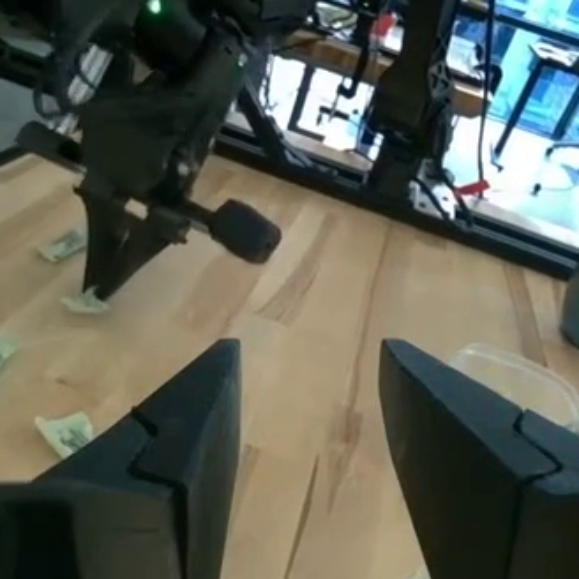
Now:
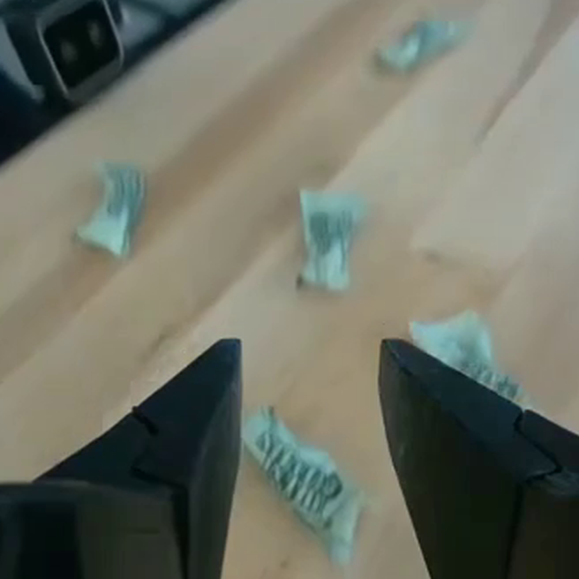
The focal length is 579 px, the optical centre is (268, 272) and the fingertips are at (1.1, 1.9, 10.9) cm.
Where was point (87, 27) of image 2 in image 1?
out of view
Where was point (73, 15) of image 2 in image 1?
out of view
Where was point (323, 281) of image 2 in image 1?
out of view
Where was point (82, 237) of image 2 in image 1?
out of view
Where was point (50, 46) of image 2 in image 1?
out of view
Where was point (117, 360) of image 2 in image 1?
out of view
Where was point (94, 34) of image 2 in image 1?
out of view
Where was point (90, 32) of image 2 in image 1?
out of view
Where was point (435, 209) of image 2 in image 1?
[66, 351]
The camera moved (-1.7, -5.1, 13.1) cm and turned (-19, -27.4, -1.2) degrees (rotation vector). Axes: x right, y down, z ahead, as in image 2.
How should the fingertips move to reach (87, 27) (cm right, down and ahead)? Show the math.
Same point in image 1: out of view, so can't triangulate
Depth ≈ 28.9 cm
Right of the camera = (x - centre x) · depth / focal length = (87 - 268) · 28.9 / 579 = -9.0 cm
Down from the camera = (y - centre y) · depth / focal length = (27 - 272) · 28.9 / 579 = -12.2 cm
Offset = (right, down, depth) - fingertips = (-9.0, -12.2, 28.9) - (1.1, 1.9, 10.9) = (-10.1, -14.1, 18.0) cm
Would the fingertips close on that exact spot? no
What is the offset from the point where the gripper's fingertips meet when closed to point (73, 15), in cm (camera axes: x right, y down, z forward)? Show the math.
Same point in image 1: out of view, so can't triangulate
Depth ≈ 28.1 cm
Right of the camera = (x - centre x) · depth / focal length = (73 - 268) · 28.1 / 579 = -9.5 cm
Down from the camera = (y - centre y) · depth / focal length = (15 - 272) · 28.1 / 579 = -12.5 cm
Offset = (right, down, depth) - fingertips = (-9.5, -12.5, 28.1) - (1.1, 1.9, 10.9) = (-10.6, -14.4, 17.2) cm
Would the fingertips close on that exact spot? no
